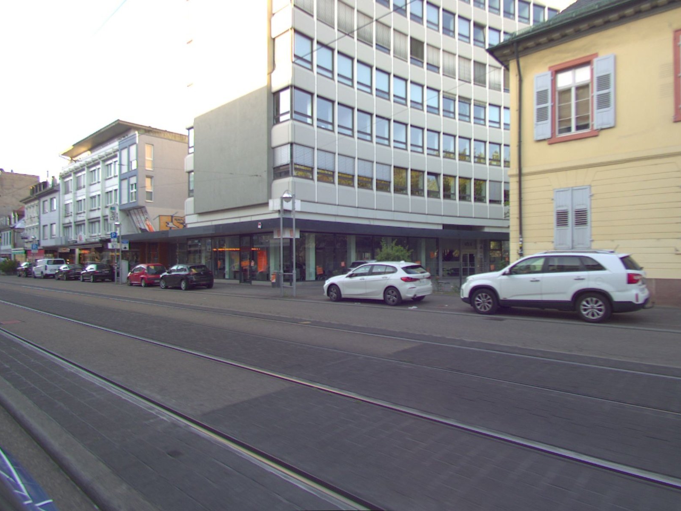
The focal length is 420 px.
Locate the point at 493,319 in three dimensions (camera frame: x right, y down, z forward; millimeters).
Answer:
(4015, 1638, 11119)

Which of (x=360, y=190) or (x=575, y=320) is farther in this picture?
(x=360, y=190)

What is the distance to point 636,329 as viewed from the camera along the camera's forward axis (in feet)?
30.3

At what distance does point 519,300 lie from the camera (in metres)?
11.3

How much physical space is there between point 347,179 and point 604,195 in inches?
647

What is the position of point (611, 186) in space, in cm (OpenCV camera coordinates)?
(860, -211, 1334)

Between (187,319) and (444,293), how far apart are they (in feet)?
35.3

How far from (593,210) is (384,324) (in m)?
8.49

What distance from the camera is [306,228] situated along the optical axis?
903 inches

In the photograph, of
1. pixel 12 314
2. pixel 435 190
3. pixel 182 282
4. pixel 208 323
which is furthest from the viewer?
pixel 435 190

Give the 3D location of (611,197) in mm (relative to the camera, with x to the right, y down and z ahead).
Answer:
(8590, -1774, 13341)

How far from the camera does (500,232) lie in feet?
113

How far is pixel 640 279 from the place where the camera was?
971 cm

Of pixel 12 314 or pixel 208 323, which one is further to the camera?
pixel 12 314

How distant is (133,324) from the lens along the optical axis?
31.3 ft

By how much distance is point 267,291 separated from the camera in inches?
868

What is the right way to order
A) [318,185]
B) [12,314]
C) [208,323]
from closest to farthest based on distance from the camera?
[208,323] < [12,314] < [318,185]

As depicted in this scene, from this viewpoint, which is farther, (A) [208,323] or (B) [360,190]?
(B) [360,190]

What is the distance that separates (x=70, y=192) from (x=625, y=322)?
190ft

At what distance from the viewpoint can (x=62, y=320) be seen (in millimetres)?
10620

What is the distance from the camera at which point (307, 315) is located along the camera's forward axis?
12.2 metres

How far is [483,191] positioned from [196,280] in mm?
24657

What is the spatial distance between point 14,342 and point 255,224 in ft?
52.7
